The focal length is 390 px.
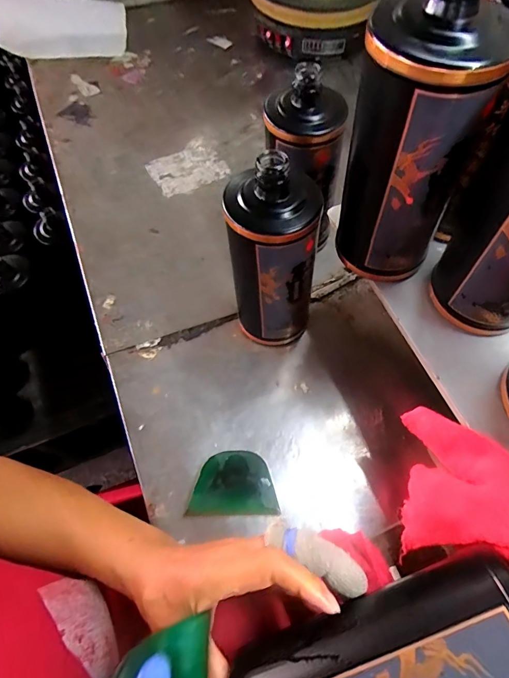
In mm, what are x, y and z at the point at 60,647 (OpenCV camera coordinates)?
(-116, 186, 237)

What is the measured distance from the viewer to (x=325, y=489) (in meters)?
0.353

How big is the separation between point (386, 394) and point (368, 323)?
90 mm

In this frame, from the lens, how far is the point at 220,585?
22.5 cm

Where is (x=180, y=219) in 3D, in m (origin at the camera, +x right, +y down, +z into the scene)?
(-0.095, -0.158, 0.530)

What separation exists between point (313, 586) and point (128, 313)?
34.7 centimetres

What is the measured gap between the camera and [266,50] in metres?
0.665

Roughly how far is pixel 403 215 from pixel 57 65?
72.1cm

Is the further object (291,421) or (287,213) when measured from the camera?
(291,421)

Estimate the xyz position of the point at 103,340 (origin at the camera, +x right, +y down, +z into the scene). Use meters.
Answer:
(-0.162, 0.003, 0.436)

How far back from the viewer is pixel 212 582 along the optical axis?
226 mm

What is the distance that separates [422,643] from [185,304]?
38.3cm

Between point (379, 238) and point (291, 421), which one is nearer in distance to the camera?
point (379, 238)

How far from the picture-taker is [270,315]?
38.3cm

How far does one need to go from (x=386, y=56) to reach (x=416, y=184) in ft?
0.236

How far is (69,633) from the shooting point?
24.8 centimetres

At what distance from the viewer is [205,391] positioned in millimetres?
404

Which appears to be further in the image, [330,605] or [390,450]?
[390,450]

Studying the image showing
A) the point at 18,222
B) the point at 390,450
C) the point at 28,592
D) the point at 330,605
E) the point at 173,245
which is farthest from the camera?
the point at 18,222

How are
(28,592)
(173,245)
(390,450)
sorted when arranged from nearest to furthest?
1. (28,592)
2. (390,450)
3. (173,245)

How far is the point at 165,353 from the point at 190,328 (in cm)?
4.0

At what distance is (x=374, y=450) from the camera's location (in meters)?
0.369

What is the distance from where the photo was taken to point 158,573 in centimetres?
25.7
